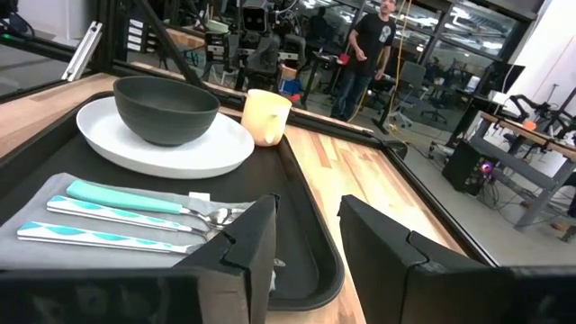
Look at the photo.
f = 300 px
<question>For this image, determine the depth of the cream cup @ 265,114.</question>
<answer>52.8 cm.</answer>
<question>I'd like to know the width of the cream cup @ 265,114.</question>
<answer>8.5 cm.</answer>
